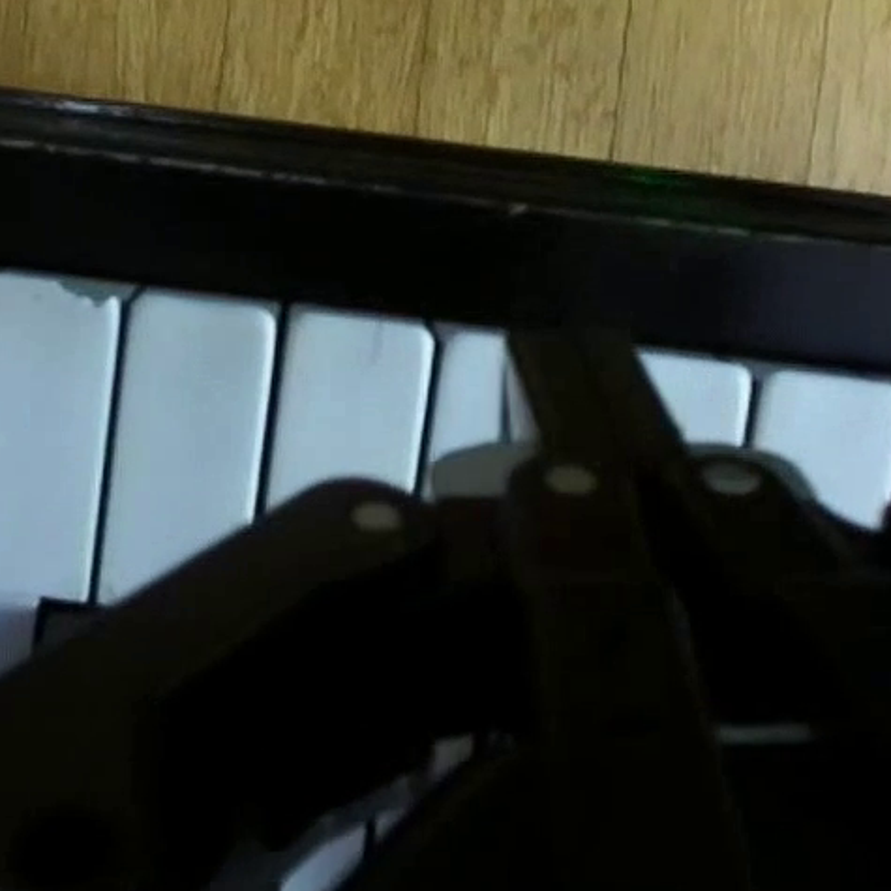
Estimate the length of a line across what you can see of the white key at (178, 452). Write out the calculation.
Real size ≈ 2.2 cm
Opposite edges: (114, 445), (261, 463)
Size in pixels = √((261 − 114)² + (463 − 445)²) = 148 px
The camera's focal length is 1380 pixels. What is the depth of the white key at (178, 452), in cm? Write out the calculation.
Distance from the camera = focal length × real size / size in pixels = 1380 × 2.2 / 148 = 20.5 cm
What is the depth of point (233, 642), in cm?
10.2
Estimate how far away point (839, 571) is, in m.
0.11
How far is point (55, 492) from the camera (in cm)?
20.6
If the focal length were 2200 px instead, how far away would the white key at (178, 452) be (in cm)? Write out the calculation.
Distance from the camera = focal length × real size / size in pixels = 2200 × 2.2 / 148 = 32.7 cm
